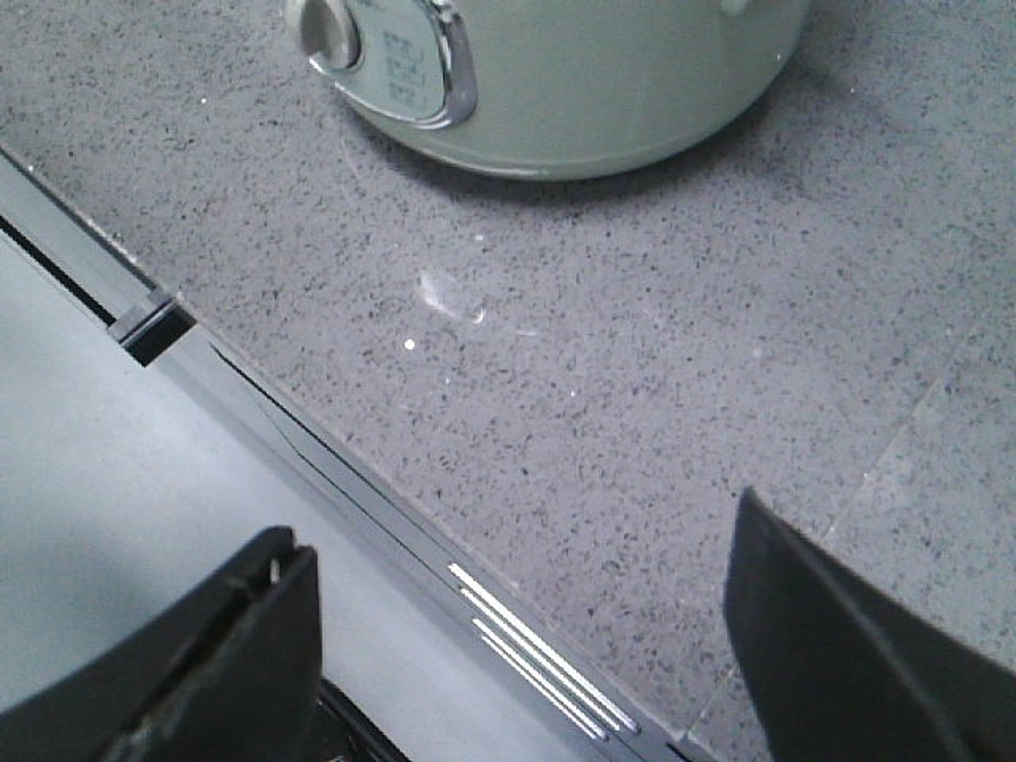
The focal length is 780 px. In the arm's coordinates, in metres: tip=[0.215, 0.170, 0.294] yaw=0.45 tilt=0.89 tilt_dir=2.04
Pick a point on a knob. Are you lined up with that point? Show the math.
Knob: pixel (323, 24)
Where the gripper would land if lowered vertically: (542, 719)
Gap right in the picture ≈ -0.072 m
Gap up in the picture ≈ 0.232 m
Picture right, in the arm's axes = (cos(yaw), sin(yaw)) = (cos(0.45), sin(0.45)) = (0.900, 0.435)
Picture up, in the arm's axes = (-sin(yaw), cos(yaw)) = (-0.435, 0.900)
Move = gap right × picture right + gap up × picture up = -0.072 × (0.900, 0.435) + 0.232 × (-0.435, 0.900) = (-0.166, 0.177) m
Target = tip + move = (0.215, 0.170) + (-0.166, 0.177) = (0.049, 0.347) m
Distance to move = √((-0.166)² + 0.177²) = 0.243 m
Lined up (within 0.02 m)? 0.243 ≥ 0.02, so no
